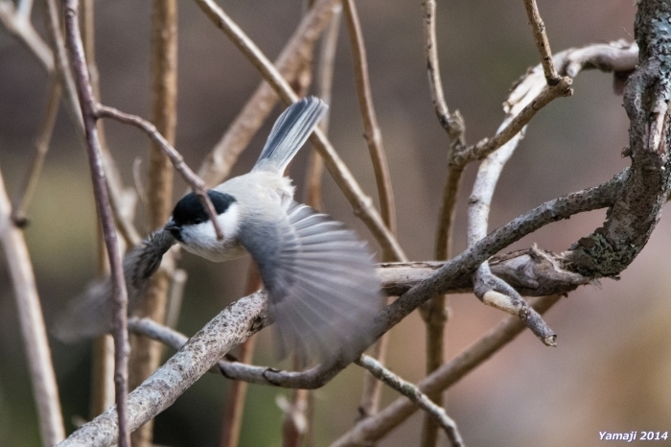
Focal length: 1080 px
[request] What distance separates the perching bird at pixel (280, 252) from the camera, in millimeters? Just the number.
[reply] 555
